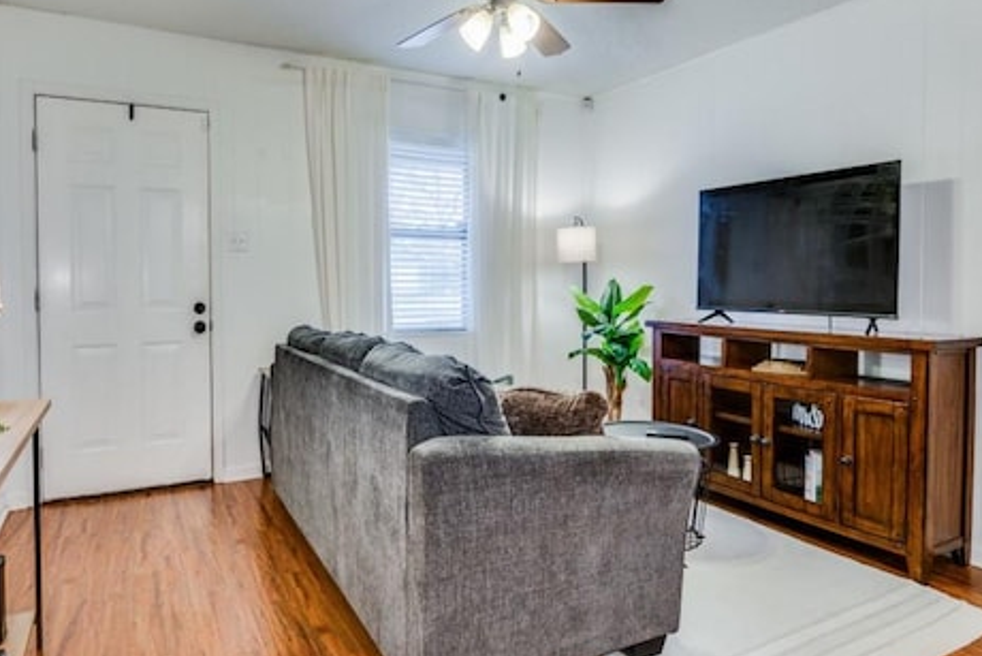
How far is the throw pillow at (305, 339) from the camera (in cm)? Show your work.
Edge pixels: (288, 333), (323, 344)
Real span ~ 17.3 cm
Span in the image = sqrt((323 - 288)**2 + (344 - 333)**2) = 37 px
Focal length ~ 660 px
Depth = focal length * real span / span in the image = 660 * 17.3 / 37 = 308.6 cm
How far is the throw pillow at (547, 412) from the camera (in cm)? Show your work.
Edge pixels: (502, 411), (606, 411)
Real span ~ 32.5 cm
Span in the image = 606 - 502 = 104 px
Depth = focal length * real span / span in the image = 660 * 32.5 / 104 = 206.2 cm
